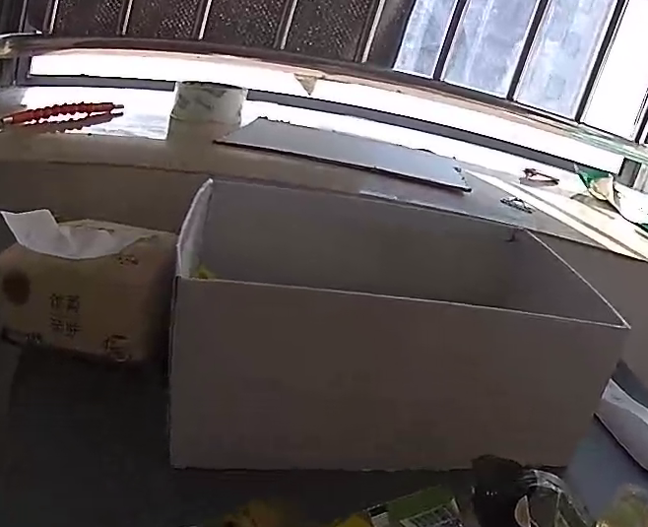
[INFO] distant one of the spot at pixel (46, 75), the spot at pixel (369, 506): The spot at pixel (46, 75)
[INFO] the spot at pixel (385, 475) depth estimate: 14.3 in
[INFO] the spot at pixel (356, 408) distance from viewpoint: 13.5 in
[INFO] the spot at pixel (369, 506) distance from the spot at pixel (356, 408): 2.3 in
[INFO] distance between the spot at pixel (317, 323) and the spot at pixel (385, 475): 4.7 in
